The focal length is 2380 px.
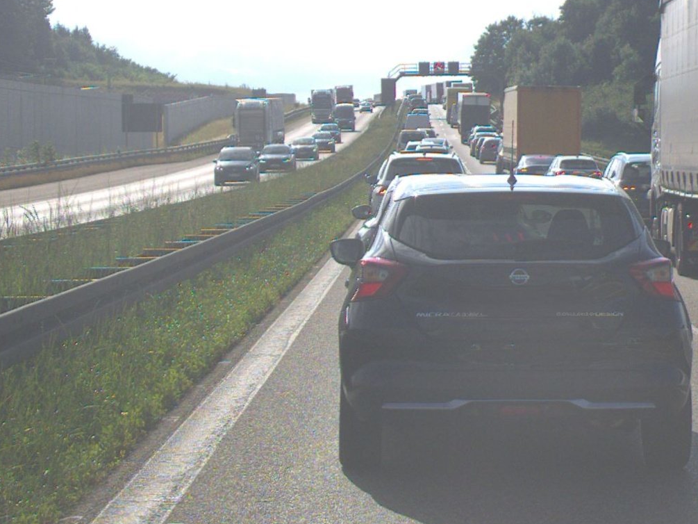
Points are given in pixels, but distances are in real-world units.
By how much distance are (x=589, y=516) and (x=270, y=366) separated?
7.62 metres

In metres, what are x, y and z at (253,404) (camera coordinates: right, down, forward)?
(-0.60, 0.89, 15.15)

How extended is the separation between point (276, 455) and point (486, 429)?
1290 millimetres

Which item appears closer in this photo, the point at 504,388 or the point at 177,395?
the point at 504,388

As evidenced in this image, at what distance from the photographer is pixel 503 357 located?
1111 centimetres

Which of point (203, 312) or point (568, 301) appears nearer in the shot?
point (568, 301)

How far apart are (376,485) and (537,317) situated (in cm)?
111

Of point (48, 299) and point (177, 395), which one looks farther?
point (177, 395)

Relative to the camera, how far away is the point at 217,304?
20124mm

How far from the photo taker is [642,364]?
1113 centimetres

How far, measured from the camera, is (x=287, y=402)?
15208mm

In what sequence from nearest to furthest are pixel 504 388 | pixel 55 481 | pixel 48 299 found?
pixel 55 481 < pixel 504 388 < pixel 48 299

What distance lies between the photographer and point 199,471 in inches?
464

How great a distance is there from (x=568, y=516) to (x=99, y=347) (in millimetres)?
3866

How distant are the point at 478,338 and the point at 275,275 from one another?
14468 millimetres

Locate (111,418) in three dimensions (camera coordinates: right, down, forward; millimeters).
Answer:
(-1275, 831, 12888)

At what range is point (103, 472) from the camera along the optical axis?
11.4 metres

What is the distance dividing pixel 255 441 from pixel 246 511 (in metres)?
2.63

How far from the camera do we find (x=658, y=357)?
11.2 metres

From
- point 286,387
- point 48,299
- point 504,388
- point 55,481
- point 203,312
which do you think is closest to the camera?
point 55,481

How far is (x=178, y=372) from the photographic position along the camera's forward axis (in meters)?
15.5

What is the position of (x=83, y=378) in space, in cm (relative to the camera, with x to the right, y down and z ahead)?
(-147, 64, 1333)

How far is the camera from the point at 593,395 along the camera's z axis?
36.3ft
